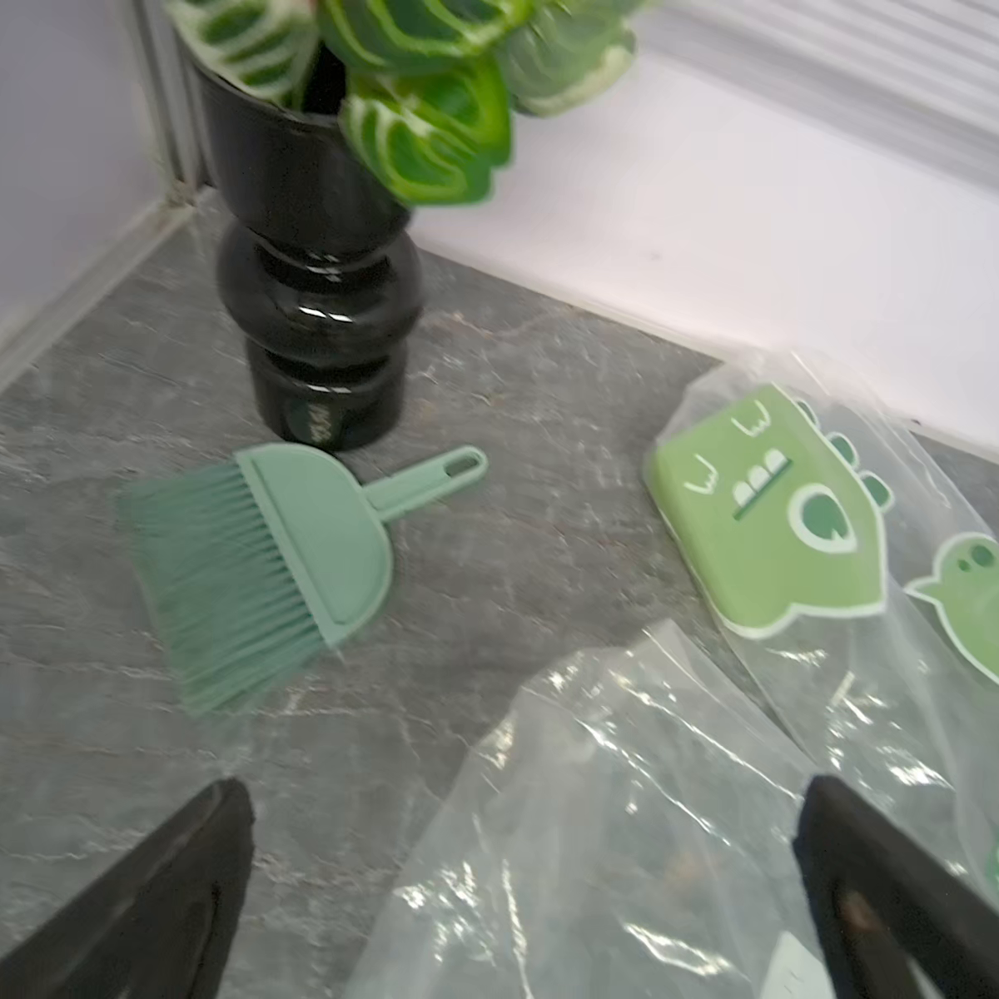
The lateral move that lines the hand up with the black vase is 3.5 in to the left.
The forward offset of the green hand brush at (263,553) from the gripper's fingertips along the approach axis is 7.4 in.
In the pointing direction, the distance still to close between the jaws and the black vase is 8.5 in.
